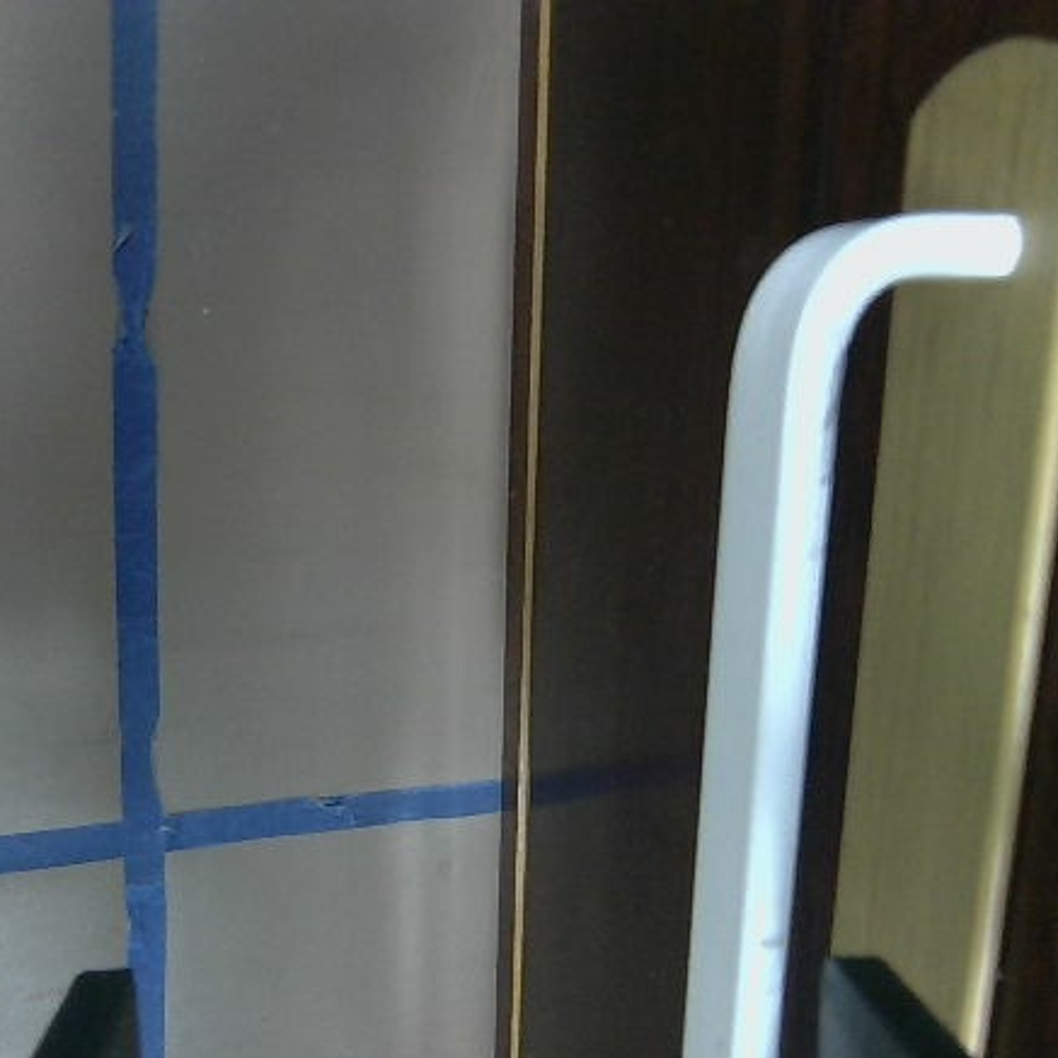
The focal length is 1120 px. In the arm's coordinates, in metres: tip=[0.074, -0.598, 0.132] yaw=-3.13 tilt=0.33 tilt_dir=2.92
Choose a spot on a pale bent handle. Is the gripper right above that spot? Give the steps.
Pale bent handle: at (809, 301)
Where the gripper would land: (263, 714)
Error right in the image ≈ 0.036 m
Error up in the image ≈ 0.094 m
Image right, in the arm's axes = (cos(yaw), sin(yaw)) = (cos(-3.13), sin(-3.13)) = (-1.000, -0.012)
Image up, in the arm's axes = (-sin(yaw), cos(yaw)) = (0.012, -1.000)
Move = error right × image right + error up × image up = 0.036 × (-1.000, -0.012) + 0.094 × (0.012, -1.000) = (-0.035, -0.094) m
New position = tip + move = (0.074, -0.598) + (-0.035, -0.094) = (0.039, -0.692) m
Distance to move = √((-0.035)² + (-0.094)²) = 0.100 m
Lined up (within 0.02 m)? 0.100 ≥ 0.02, so no
